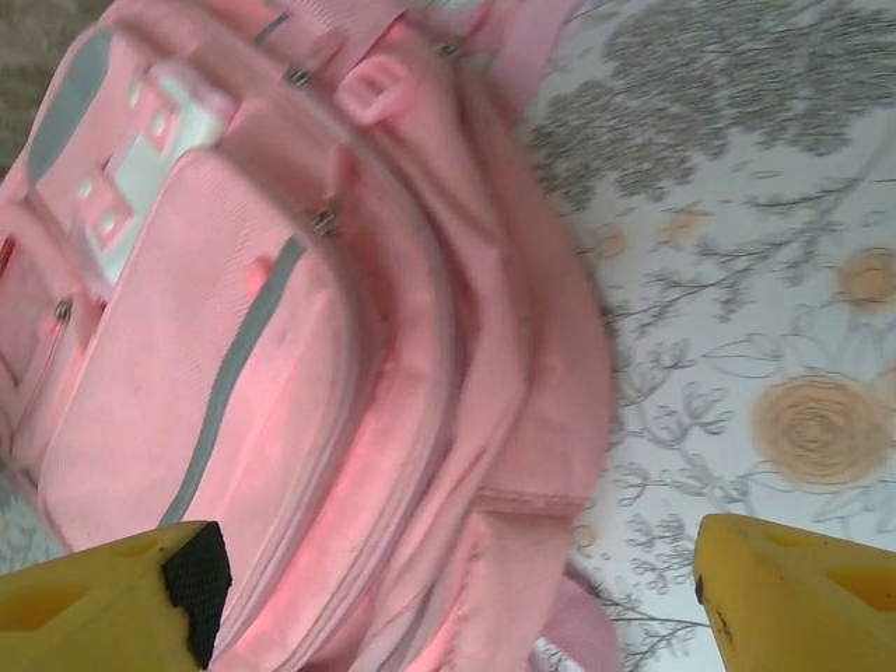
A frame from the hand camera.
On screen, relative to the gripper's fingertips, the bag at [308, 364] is higher.
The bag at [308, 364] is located 0.111 m from the end effector's fingertips.
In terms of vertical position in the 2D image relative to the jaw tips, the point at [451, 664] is further down.
